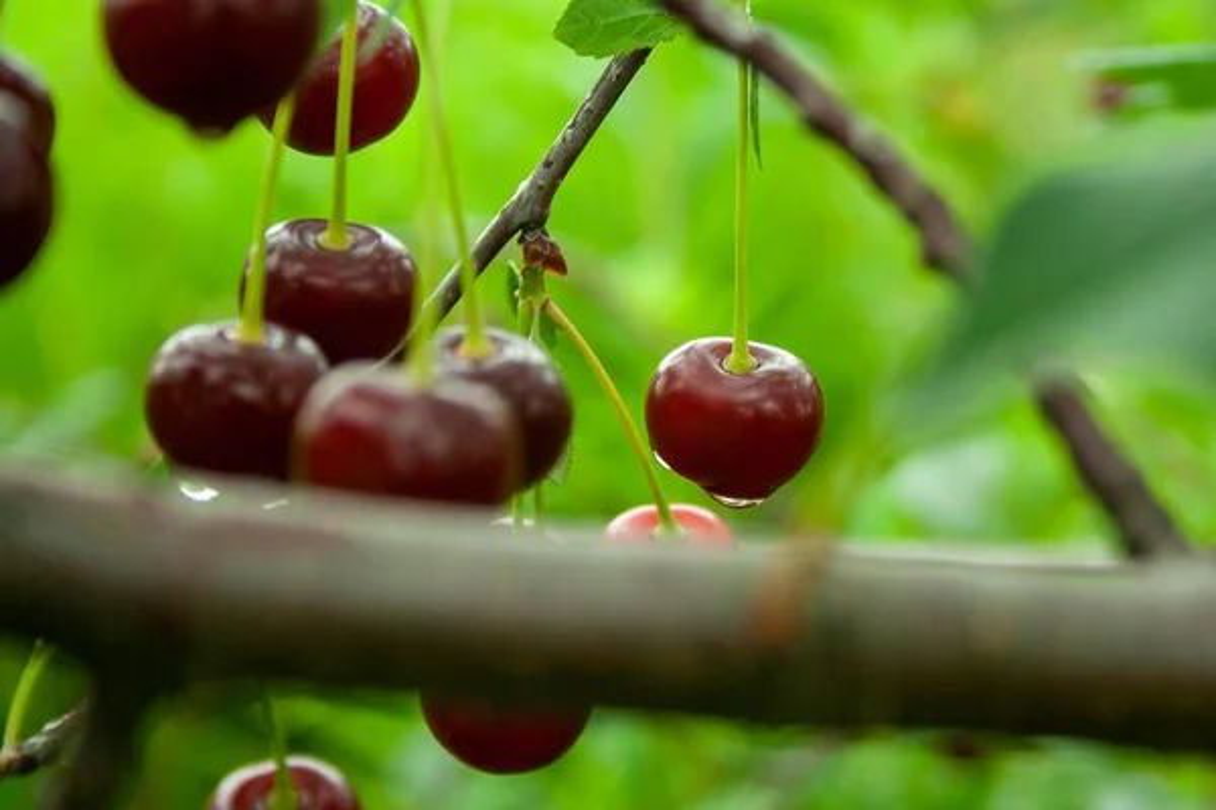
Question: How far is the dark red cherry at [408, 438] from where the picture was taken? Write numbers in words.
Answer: twenty-five centimetres

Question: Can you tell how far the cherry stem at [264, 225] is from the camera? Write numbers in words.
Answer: twenty-nine centimetres

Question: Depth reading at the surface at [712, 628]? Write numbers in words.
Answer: nineteen centimetres

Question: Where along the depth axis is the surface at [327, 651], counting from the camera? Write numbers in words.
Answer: twenty centimetres

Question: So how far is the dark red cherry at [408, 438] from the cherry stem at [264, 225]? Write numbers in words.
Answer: four centimetres

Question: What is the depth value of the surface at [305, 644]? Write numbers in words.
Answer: twenty centimetres

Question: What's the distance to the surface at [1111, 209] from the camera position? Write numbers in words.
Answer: twenty-one centimetres

